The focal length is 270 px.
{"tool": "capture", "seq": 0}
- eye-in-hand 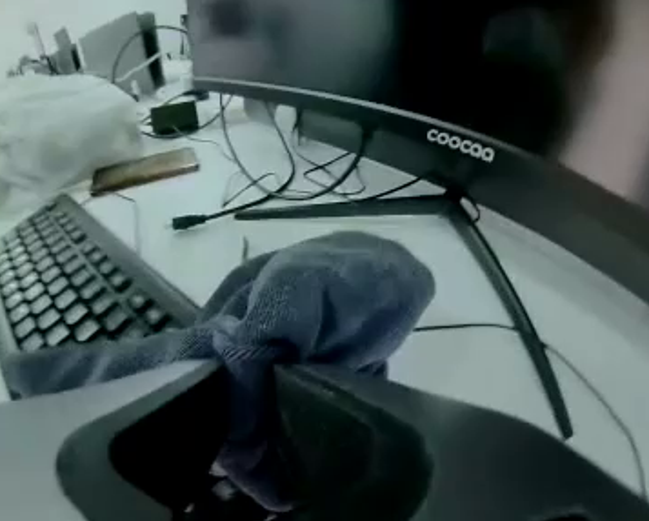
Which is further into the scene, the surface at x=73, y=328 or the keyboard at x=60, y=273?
the keyboard at x=60, y=273
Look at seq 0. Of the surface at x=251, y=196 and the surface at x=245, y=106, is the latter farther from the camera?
yes
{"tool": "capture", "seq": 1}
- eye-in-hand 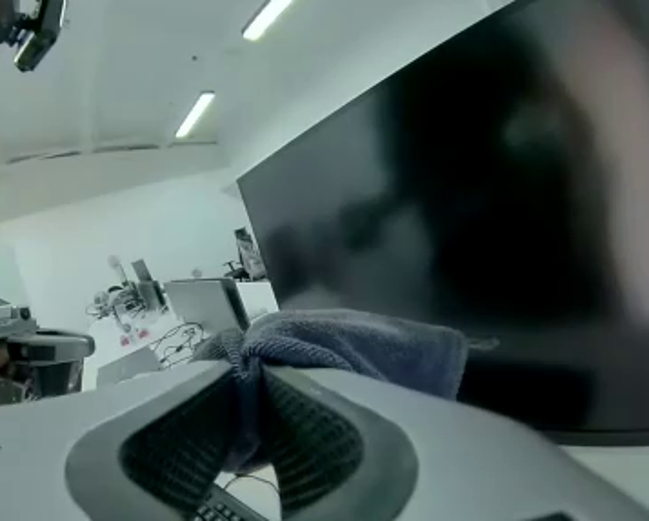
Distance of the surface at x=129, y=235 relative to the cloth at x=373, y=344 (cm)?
425.6 cm
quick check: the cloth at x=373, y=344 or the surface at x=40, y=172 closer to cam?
the cloth at x=373, y=344
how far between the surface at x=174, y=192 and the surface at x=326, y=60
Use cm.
301.5 cm
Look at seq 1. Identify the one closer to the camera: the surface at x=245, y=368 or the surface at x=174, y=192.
the surface at x=245, y=368
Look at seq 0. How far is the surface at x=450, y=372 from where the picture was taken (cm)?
17.8 cm
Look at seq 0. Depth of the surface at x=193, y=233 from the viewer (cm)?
24.4 cm
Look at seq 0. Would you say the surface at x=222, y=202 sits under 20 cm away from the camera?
no
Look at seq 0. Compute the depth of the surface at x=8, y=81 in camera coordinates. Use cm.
17.6 cm
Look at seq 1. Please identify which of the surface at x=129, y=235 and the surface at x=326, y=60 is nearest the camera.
the surface at x=326, y=60
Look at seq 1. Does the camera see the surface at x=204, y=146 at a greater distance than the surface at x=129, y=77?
yes
